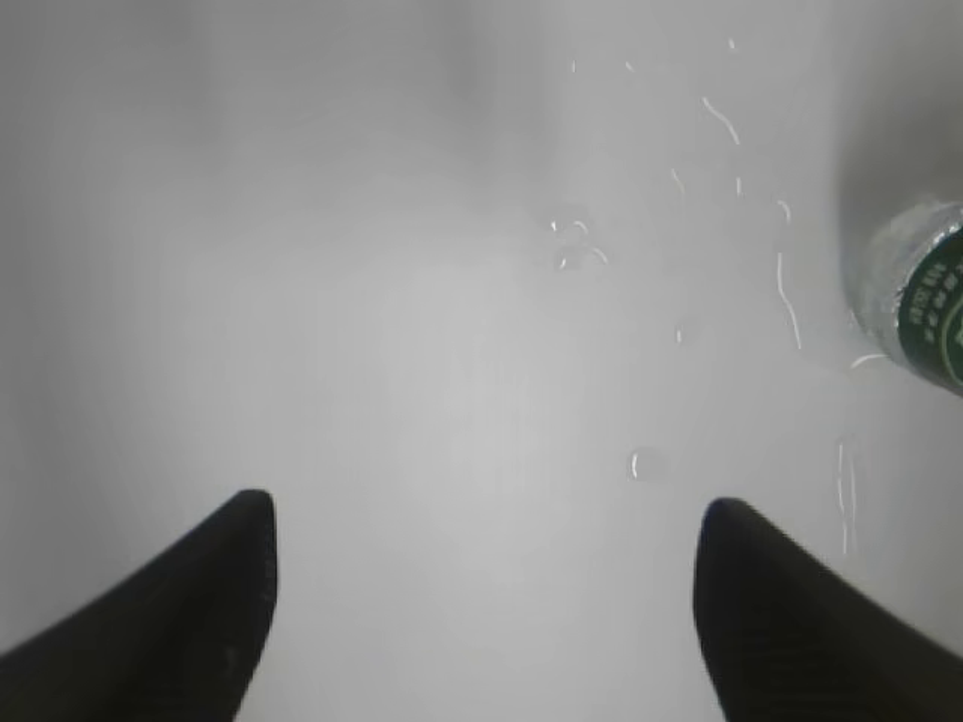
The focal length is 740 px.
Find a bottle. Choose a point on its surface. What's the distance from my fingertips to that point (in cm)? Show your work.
Where the fingertips would meet: pixel (499, 540), depth ≈ 12.0 cm
Bottle: pixel (908, 279), depth ≈ 21.6 cm
Forward = object depth − fingertip depth = 21.6 − 12.0 = 9.6 cm
Right of the fingertips ≈ 12.0 cm
Down from the fingertips ≈ -5.0 cm
Distance = √(forward² + right² + down²) = √(9.6² + 12.0² + (-5.0)²) = 16.2 cm
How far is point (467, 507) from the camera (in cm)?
27.0
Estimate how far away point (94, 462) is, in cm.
26.6
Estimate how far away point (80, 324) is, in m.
0.25
